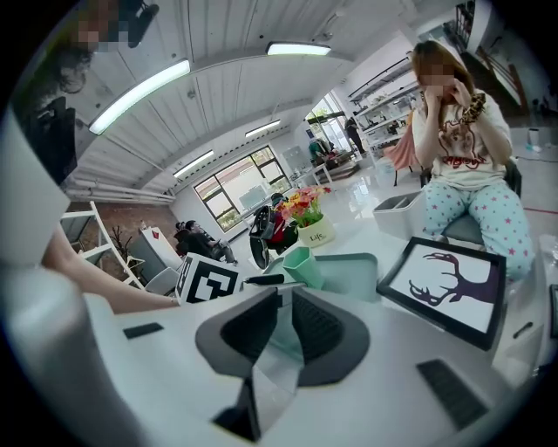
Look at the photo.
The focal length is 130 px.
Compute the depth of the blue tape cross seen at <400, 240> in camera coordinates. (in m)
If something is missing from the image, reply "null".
null
